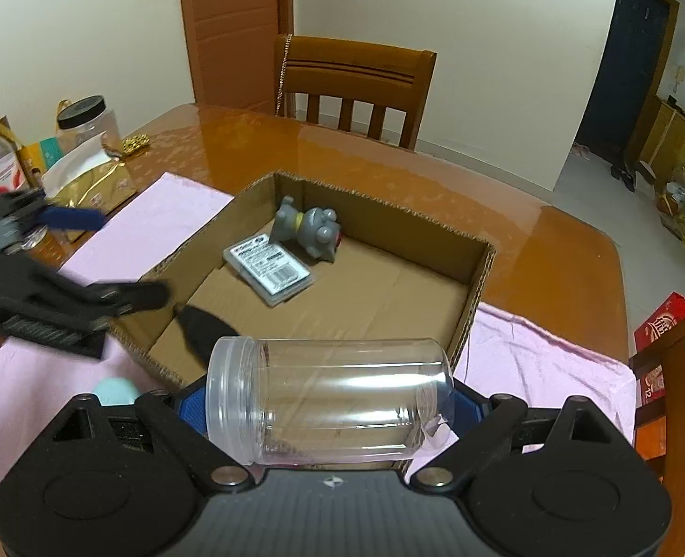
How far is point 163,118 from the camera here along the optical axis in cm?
65.7

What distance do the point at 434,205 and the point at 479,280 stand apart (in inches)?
8.13

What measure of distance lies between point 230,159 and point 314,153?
138mm

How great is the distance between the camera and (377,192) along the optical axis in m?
0.476

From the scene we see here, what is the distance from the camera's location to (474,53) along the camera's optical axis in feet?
4.865

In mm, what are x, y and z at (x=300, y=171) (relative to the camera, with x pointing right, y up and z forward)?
(-62, 161, 503)

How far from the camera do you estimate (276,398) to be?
0.349 ft

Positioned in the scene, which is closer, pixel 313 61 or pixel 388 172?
pixel 388 172

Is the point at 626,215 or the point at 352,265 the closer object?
the point at 352,265

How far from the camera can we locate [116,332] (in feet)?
0.748

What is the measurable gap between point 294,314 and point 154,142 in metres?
0.512

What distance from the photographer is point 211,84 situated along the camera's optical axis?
1509 millimetres

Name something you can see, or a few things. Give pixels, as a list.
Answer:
- clear jar [331, 402]

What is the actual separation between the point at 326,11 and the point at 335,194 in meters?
1.989

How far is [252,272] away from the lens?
33.2 cm

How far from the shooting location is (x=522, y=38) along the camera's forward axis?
4.206 ft

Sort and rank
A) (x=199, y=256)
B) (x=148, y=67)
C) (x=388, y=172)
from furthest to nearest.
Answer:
(x=148, y=67), (x=388, y=172), (x=199, y=256)

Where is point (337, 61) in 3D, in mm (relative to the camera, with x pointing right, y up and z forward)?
(-8, 519, 716)
